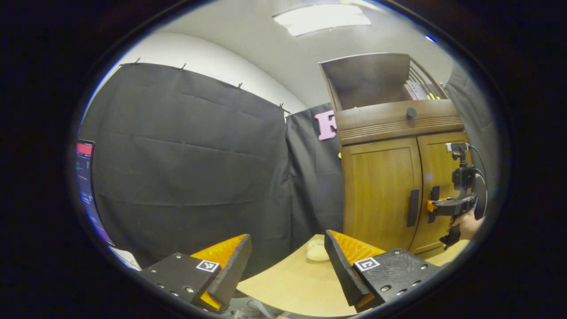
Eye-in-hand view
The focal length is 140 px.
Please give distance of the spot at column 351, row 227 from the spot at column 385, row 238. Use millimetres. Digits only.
147
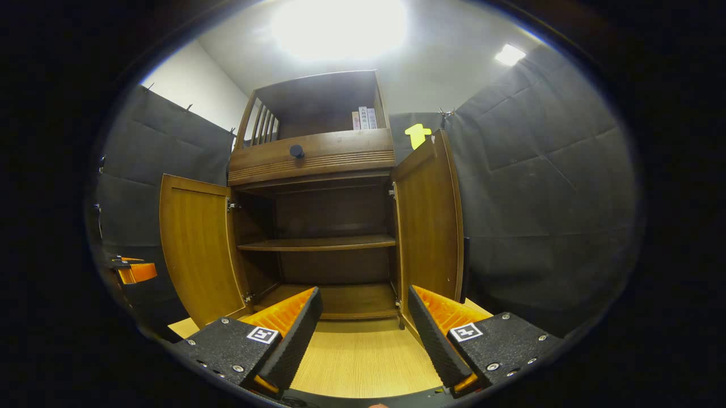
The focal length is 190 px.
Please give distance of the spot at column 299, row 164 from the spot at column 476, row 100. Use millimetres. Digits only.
1213
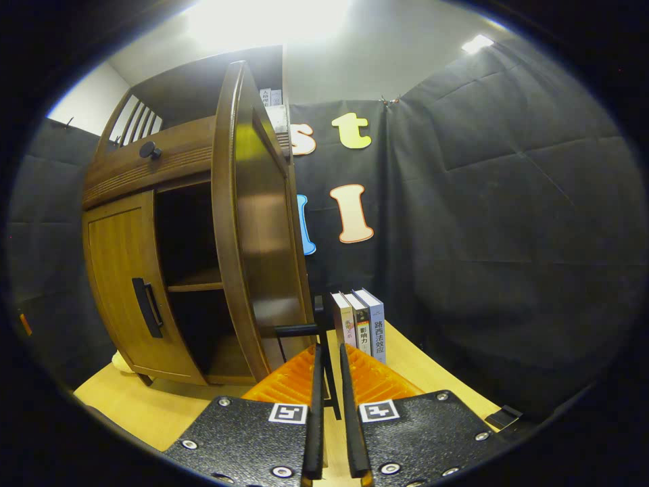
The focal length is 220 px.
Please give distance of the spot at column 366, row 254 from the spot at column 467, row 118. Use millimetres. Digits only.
960
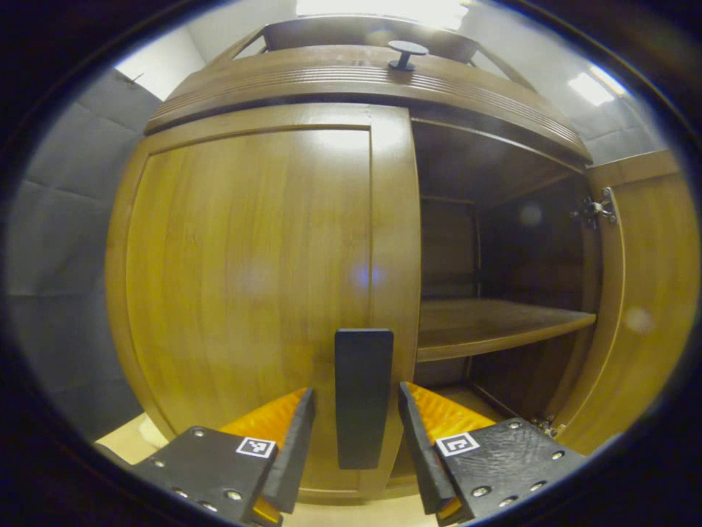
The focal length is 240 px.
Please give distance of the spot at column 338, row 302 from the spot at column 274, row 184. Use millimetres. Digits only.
87
